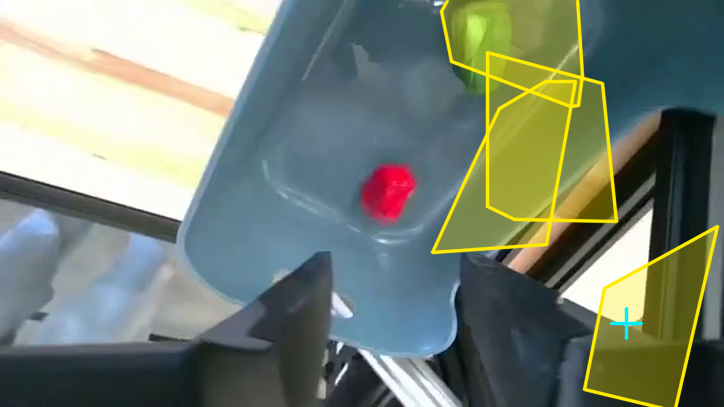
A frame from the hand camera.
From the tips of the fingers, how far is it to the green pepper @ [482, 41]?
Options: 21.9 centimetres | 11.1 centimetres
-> 11.1 centimetres
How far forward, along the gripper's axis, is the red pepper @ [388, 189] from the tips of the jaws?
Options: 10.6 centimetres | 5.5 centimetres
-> 10.6 centimetres
